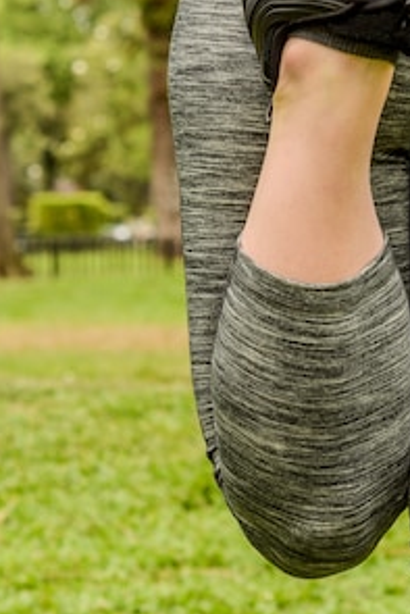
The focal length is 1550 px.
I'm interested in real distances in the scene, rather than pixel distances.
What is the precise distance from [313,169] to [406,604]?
3340 mm

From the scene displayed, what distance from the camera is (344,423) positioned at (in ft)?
5.06

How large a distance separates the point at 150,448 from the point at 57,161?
179ft

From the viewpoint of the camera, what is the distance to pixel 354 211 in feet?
4.85

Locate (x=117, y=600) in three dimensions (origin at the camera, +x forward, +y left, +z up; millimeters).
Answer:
(4685, 260, -876)

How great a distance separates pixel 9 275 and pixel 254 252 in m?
18.2

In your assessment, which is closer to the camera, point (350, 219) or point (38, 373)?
point (350, 219)

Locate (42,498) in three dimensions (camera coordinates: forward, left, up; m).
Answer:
(6.19, 0.64, -0.75)

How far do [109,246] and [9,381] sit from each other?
1902cm

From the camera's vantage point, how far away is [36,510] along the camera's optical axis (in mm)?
5967

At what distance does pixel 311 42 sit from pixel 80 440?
6061mm

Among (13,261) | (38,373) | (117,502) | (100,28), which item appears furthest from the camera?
(100,28)

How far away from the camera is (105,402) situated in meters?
8.39

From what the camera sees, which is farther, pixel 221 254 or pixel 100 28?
pixel 100 28

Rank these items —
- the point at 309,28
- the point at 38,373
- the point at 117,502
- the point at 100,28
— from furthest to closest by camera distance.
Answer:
the point at 100,28, the point at 38,373, the point at 117,502, the point at 309,28

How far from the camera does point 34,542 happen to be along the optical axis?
5.46m

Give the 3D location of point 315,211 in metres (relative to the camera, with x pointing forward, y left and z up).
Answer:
(1.46, -0.10, 0.09)

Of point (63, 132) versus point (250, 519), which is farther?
point (63, 132)

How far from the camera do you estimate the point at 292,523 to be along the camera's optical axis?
1614 mm

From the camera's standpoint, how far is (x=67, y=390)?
354 inches

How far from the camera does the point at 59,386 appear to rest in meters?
9.22

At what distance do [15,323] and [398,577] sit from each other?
9.27 metres

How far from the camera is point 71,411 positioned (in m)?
8.13
